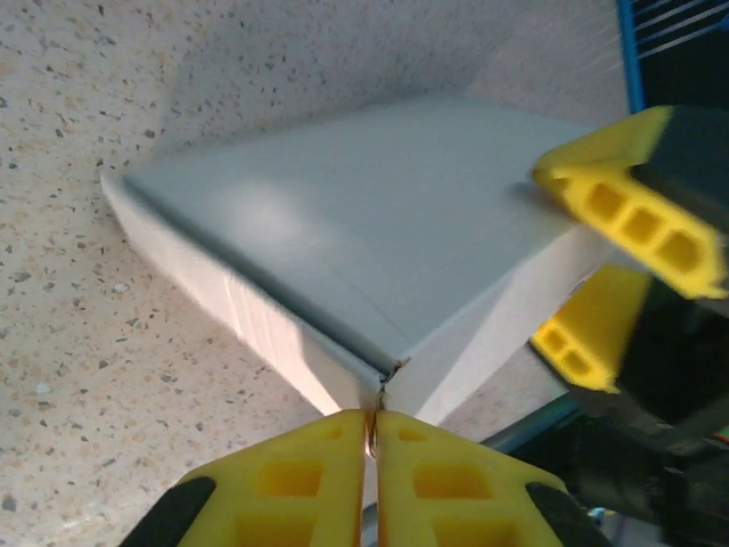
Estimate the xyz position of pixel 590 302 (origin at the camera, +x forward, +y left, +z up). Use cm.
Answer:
(17.3, -8.9, -1.2)

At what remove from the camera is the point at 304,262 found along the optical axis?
11.4cm

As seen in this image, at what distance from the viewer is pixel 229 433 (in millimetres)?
188

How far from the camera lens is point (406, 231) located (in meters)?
0.127

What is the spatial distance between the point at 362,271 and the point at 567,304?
10.0cm

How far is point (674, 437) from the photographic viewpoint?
143 millimetres

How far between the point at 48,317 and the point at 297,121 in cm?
13.8

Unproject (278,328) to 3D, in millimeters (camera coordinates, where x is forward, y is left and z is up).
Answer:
(109, 21, -14)

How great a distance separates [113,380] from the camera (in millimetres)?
162

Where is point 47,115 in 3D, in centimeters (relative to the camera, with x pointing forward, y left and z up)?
(15.5, 11.2, 5.6)

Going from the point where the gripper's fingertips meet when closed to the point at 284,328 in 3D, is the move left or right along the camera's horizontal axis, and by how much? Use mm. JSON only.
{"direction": "left", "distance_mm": 20}

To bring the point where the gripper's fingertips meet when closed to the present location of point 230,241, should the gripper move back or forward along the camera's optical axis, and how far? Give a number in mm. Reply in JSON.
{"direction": "forward", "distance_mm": 29}

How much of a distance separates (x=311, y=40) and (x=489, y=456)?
22.6cm

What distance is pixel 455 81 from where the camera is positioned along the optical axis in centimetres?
30.8

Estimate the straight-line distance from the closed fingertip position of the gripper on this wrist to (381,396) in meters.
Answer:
0.011

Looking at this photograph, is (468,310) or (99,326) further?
(99,326)

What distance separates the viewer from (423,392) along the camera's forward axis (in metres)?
0.103

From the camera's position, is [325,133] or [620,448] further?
[620,448]

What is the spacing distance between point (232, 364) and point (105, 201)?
0.082 meters

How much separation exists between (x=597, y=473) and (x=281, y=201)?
31.8 cm

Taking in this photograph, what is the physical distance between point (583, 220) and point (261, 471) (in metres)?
0.118

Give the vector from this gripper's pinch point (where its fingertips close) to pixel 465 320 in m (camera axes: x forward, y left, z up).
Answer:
(0.010, -0.022, 0.023)

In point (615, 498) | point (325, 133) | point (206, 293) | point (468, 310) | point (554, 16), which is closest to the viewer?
point (468, 310)

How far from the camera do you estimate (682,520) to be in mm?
270

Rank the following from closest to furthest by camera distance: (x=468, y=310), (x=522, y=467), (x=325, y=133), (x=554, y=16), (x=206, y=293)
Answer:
1. (x=522, y=467)
2. (x=468, y=310)
3. (x=206, y=293)
4. (x=325, y=133)
5. (x=554, y=16)

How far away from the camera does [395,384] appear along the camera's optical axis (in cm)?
9.0

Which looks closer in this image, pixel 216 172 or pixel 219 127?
pixel 216 172
